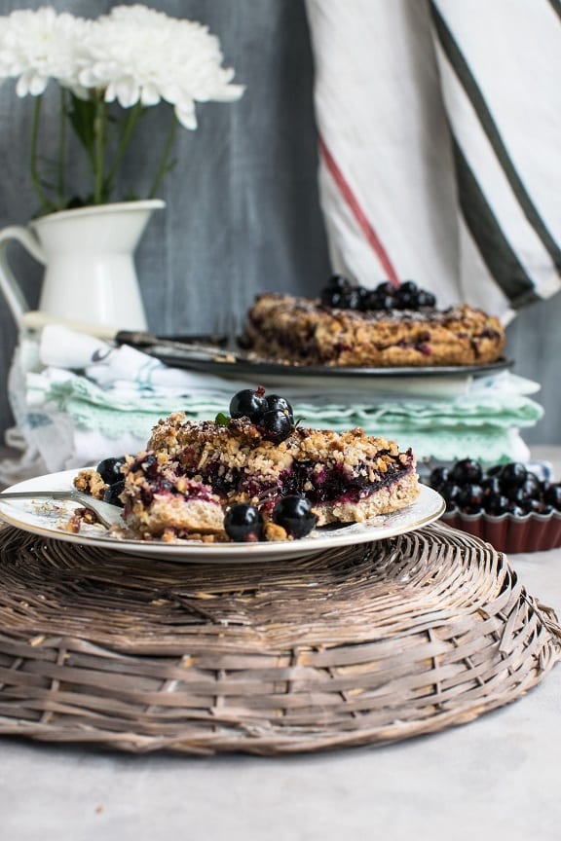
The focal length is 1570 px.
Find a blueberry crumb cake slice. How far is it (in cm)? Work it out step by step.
Location: (259, 475)
Edges: (125, 481), (414, 469)
Span in pixels = sqrt((414 - 125)^2 + (481 - 469)^2) = 289 px
Physical span: about 11.0 cm
Depth = focal length * physical span / span in pixels = 1570 * 11.0 / 289 = 59.8 cm
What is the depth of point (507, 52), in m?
0.89
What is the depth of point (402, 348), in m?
0.80
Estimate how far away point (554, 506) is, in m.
0.72
